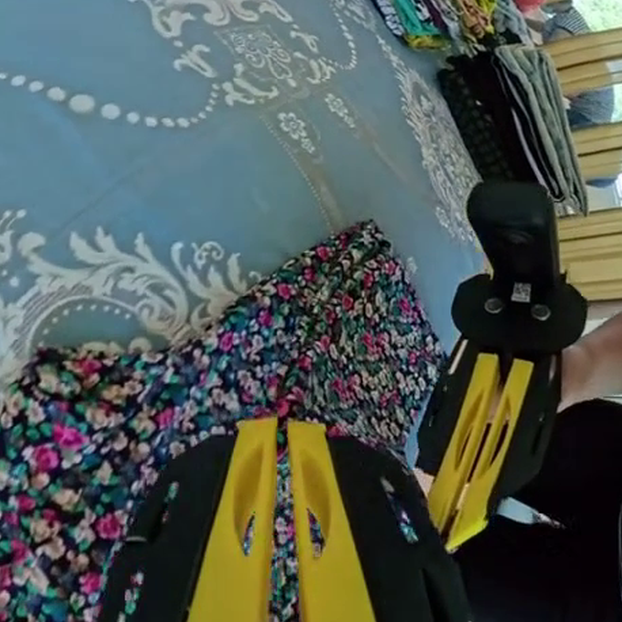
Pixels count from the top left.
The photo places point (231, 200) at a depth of 40.2 cm.
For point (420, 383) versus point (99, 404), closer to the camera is point (99, 404).
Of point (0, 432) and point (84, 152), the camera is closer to point (0, 432).
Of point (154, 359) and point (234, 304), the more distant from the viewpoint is point (234, 304).
